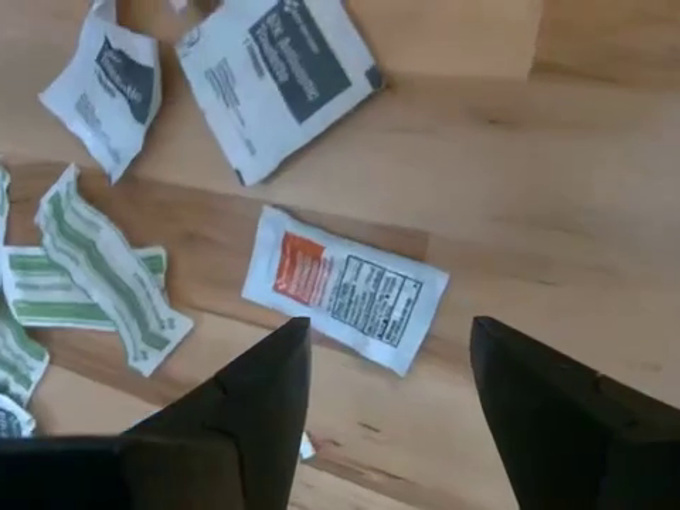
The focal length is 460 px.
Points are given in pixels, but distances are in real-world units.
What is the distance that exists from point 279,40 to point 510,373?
0.377 feet

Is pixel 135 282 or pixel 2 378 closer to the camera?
pixel 135 282

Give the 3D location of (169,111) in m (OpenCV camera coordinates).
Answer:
(-0.059, -0.050, 0.161)

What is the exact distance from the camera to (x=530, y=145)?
0.120 m

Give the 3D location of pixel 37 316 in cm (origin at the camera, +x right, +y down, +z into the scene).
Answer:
(-12.9, 2.6, 19.8)

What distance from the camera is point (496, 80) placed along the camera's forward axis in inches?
4.75

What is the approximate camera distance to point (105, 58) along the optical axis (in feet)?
0.545

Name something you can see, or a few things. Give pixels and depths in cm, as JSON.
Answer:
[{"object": "red-printed sachet", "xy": [344, 288], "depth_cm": 14.1}]

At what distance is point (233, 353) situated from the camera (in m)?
0.165

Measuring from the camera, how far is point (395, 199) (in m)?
0.135

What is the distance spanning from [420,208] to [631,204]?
0.177ft

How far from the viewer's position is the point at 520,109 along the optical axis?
0.119 meters

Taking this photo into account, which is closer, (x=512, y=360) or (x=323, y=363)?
(x=512, y=360)

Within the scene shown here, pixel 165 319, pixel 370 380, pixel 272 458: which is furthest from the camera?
pixel 165 319

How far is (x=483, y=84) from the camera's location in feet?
0.400

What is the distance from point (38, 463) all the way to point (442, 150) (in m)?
0.116

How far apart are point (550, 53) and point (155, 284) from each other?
0.148m

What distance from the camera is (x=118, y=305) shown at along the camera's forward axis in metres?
0.181
